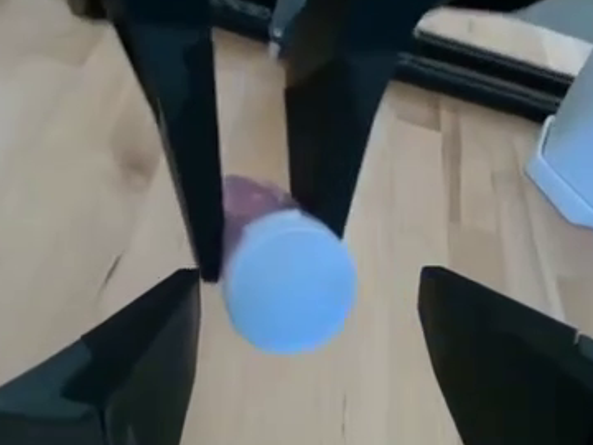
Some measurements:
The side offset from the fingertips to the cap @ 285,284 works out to 0.6 cm to the left.
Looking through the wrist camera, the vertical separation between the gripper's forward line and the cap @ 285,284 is 0.5 cm up.
